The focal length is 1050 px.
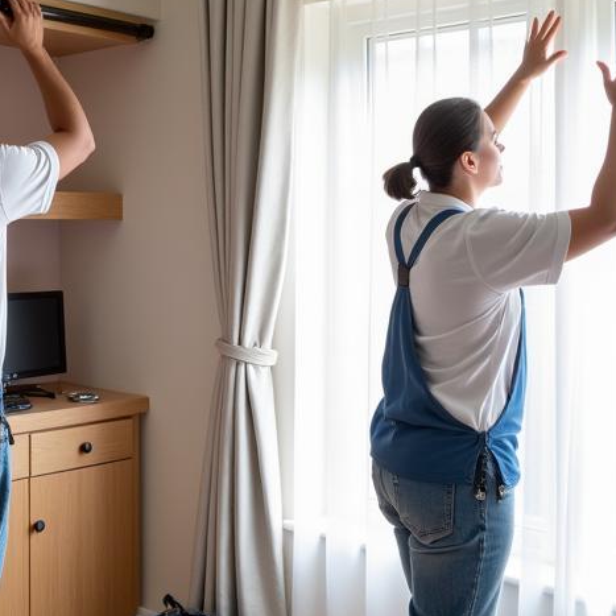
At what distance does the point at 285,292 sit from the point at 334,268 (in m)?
0.27

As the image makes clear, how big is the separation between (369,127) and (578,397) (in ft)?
3.14

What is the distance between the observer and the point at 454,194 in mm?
2226

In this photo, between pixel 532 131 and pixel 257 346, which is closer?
pixel 532 131

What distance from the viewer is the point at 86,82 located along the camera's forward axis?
382cm

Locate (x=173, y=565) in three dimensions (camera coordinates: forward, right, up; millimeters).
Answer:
(3635, -464, -880)

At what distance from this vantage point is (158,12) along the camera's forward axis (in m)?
3.58

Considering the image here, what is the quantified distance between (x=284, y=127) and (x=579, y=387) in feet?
3.85

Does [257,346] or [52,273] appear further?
[52,273]

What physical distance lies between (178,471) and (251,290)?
77 centimetres

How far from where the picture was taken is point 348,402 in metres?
3.09

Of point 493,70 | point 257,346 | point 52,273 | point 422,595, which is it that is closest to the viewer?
point 422,595

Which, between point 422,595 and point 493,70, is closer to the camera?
point 422,595

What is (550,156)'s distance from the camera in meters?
2.63

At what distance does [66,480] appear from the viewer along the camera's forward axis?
341cm

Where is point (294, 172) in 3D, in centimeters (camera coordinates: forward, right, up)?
(319, -4, 41)

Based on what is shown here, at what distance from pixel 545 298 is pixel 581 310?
0.13 m

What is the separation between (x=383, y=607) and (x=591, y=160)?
137 cm

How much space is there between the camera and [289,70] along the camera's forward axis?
10.3ft

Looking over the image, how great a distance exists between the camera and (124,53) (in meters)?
3.68

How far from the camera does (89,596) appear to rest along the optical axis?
11.5 ft

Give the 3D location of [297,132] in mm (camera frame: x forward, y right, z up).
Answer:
(3189, -34, 536)

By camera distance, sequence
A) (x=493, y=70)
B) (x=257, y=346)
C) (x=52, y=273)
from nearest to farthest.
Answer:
(x=493, y=70)
(x=257, y=346)
(x=52, y=273)
